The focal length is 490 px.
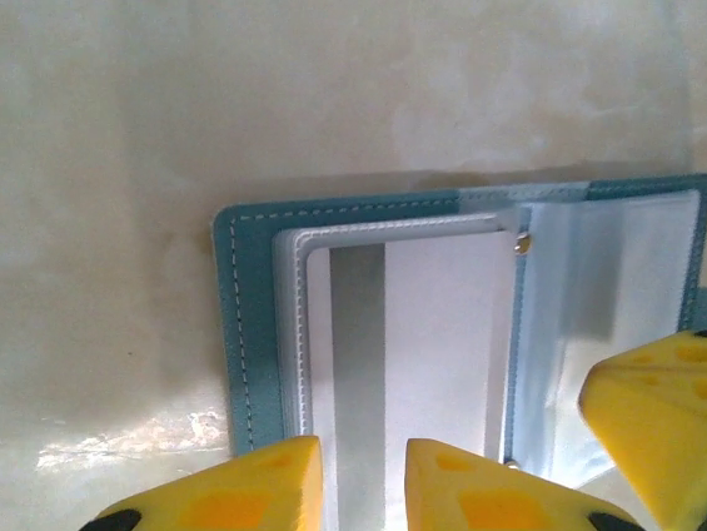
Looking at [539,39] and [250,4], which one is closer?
[250,4]

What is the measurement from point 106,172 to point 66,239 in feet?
0.049

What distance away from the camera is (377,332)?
0.118 m

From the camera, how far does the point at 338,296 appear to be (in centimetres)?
11.2

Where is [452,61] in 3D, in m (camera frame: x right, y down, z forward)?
(0.024, -0.048, 0.118)

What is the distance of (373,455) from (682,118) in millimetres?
141

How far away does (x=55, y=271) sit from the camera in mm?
94

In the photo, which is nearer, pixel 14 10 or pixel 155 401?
pixel 14 10

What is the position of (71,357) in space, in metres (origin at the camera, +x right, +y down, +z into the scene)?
(-0.056, 0.018, 0.098)

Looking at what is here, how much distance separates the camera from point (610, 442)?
0.125 m

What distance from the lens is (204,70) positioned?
0.318 ft

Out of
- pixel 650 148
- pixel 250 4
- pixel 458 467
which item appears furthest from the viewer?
pixel 650 148

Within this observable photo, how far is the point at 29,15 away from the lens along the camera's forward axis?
0.277ft

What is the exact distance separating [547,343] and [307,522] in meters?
0.096

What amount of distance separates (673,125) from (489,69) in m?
0.074

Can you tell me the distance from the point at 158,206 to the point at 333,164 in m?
0.038

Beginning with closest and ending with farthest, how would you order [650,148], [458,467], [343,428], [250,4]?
[458,467] < [250,4] < [343,428] < [650,148]

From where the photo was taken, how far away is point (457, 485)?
0.070 metres

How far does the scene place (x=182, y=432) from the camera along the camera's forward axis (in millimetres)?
110

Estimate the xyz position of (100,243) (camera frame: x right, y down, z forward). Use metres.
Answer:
(-0.049, -0.004, 0.096)

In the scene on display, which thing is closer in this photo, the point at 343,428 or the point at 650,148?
the point at 343,428

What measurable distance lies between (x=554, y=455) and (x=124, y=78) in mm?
155

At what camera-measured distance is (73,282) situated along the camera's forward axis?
0.095m
